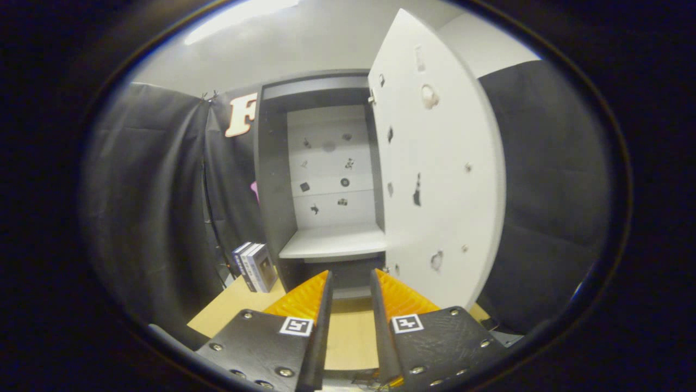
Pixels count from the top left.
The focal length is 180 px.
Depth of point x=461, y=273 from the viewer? 171 millimetres
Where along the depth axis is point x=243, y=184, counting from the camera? 808 millimetres
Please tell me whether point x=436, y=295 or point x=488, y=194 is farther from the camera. point x=436, y=295
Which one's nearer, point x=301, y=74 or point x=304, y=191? point x=301, y=74
